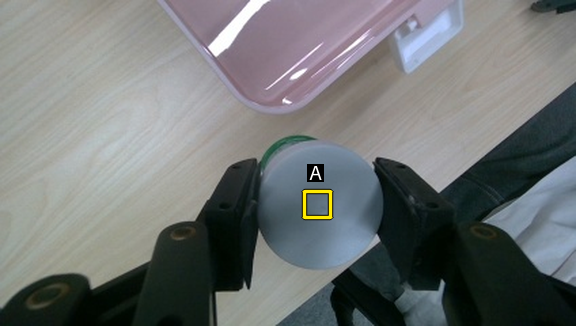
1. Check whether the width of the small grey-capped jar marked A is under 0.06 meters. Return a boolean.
true
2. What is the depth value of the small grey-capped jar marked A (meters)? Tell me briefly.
Around 0.091 meters.
